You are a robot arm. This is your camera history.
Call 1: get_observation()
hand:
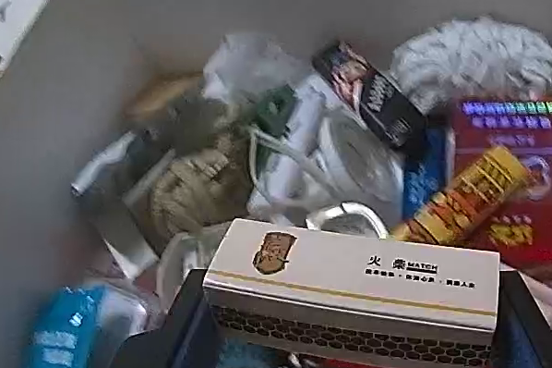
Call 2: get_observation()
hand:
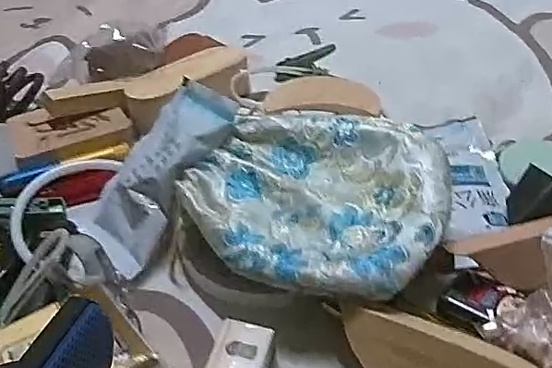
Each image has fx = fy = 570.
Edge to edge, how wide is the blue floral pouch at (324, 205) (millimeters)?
109 mm.
